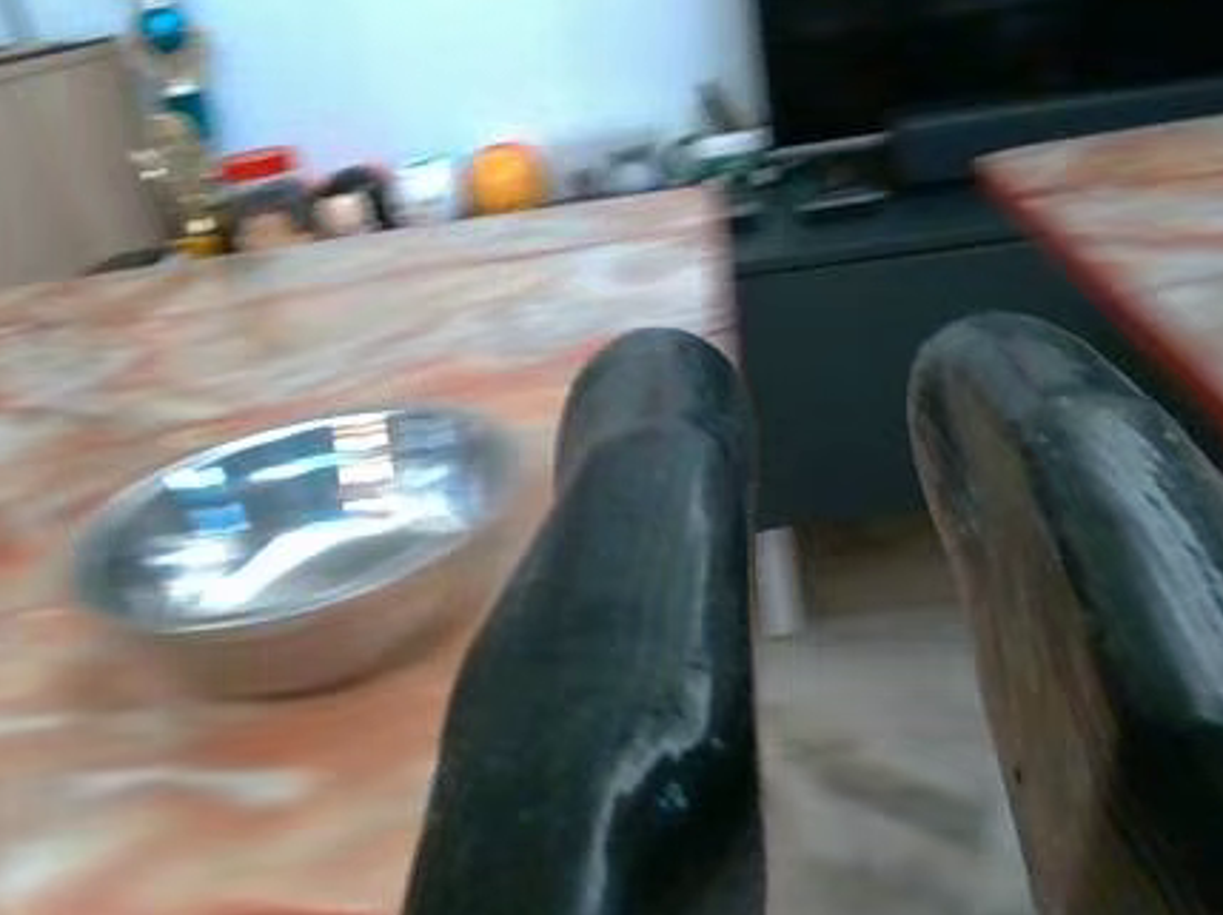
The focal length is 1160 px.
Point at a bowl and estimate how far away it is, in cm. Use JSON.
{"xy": [292, 545], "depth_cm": 39.0}
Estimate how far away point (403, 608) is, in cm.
33.1
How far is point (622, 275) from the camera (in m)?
0.710
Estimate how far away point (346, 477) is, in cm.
40.3
